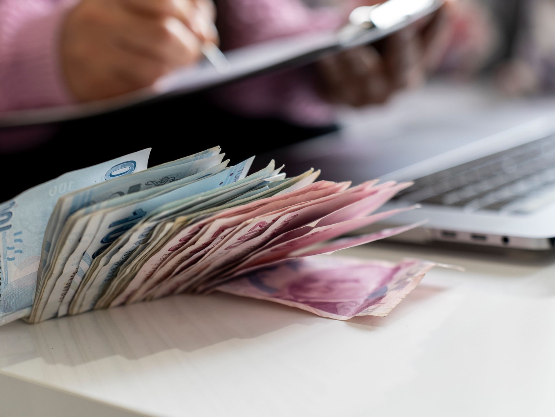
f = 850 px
Say how far the pink banknote located at (332, 285) is from the clipboard located at (236, 68). I need it in cm. Leave out the unit.
18.6
Say how far point (341, 193) is from point (187, 28). I need it in cm. Leave out the unit.
28.1
Say how far point (36, 315) is from point (123, 185). I need it in cm. Leave out the unit.
7.5
Quick sanity check: the pink banknote located at (332, 285) more than 60 cm out from the camera?
No.
Work out which of the clipboard located at (236, 68) and point (123, 185) is closer to the camera.
point (123, 185)
Of point (341, 193) and point (187, 28), which lies nearer to the camera?
point (341, 193)
Depth reading at point (36, 315) (cm)? Leave out the unit.
38.0
